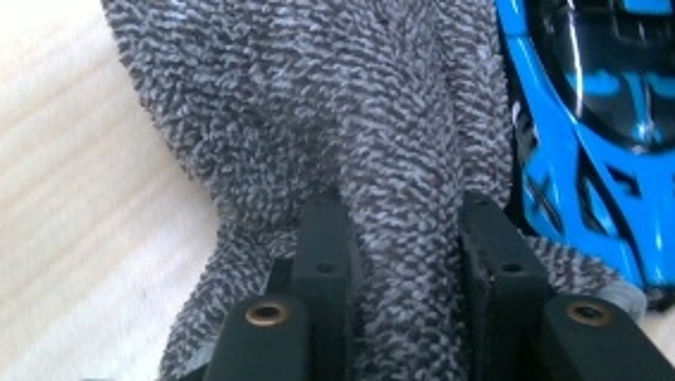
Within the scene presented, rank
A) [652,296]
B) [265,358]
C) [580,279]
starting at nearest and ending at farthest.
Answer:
[265,358] < [580,279] < [652,296]

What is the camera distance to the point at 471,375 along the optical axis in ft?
0.252

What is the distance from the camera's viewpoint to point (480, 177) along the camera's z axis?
3.77 inches

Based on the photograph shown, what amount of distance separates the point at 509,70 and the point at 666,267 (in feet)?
0.180

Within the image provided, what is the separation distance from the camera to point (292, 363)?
6.0 centimetres

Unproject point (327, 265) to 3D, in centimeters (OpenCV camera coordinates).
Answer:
(-0.1, 1.1, 7.4)

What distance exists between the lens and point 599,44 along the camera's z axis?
0.395ft

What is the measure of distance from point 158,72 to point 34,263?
6.1 cm

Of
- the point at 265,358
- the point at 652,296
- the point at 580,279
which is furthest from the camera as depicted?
the point at 652,296

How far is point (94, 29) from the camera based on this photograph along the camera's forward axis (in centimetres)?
14.5

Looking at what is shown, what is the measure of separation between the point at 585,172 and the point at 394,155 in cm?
5.4

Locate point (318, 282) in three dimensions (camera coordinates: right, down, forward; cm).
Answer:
(-0.3, 1.3, 7.2)

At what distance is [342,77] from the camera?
87 millimetres

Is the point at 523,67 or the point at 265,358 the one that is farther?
the point at 523,67

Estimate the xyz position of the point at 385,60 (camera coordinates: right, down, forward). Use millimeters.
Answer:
(8, -22, 88)

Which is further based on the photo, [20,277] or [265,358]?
[20,277]

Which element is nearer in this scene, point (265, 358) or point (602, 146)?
point (265, 358)

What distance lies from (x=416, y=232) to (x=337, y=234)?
0.013m

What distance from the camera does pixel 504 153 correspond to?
9.7 cm

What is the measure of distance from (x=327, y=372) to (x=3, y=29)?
133mm

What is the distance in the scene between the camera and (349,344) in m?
0.075

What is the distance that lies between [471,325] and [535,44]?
75mm

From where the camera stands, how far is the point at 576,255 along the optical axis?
0.085 meters
